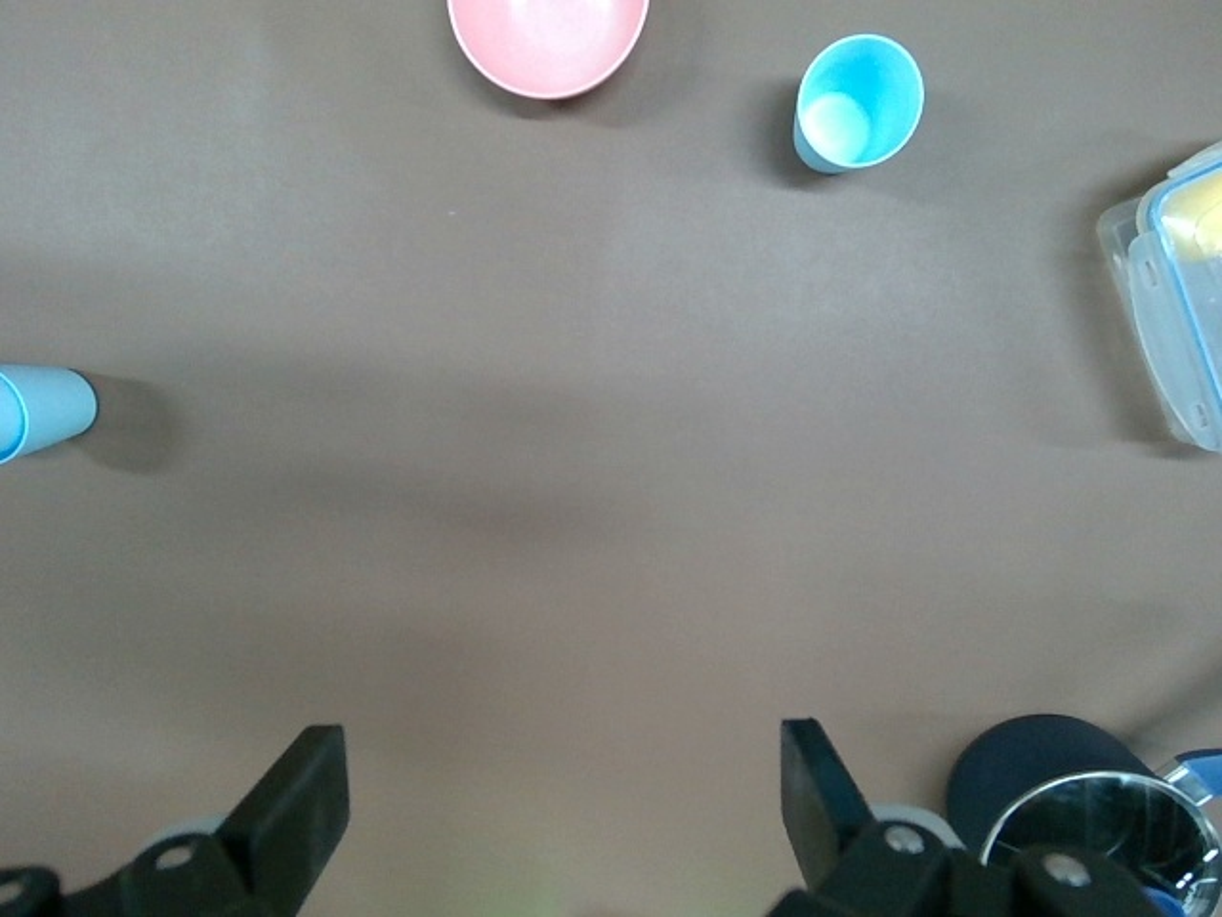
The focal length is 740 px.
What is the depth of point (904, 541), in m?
0.588
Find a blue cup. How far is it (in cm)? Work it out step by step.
Pixel: (48, 402)
Endpoints: (48, 367), (48, 446)
Apparent size = 446 − 367 = 79 px
Real size ≈ 6.2 cm
Distance = focal length × real size / apparent size = 740 × 6.2 / 79 = 58.1 cm
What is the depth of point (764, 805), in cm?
64.6
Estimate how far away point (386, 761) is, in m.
0.666
